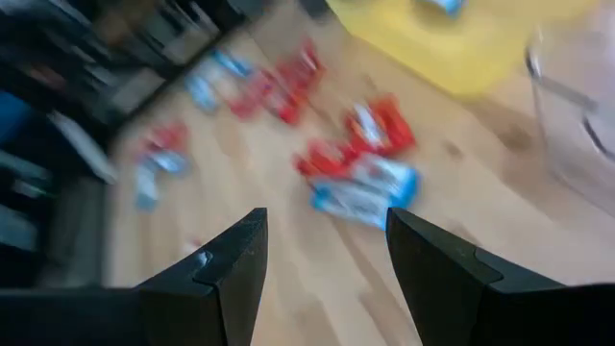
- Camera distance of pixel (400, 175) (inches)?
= 10.1
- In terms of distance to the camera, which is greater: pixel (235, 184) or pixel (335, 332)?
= pixel (235, 184)
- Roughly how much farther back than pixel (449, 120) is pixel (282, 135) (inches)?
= 3.8
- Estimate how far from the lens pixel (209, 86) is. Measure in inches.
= 20.7
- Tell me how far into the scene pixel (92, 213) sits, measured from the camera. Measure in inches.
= 19.9
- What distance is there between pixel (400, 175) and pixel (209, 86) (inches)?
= 15.3
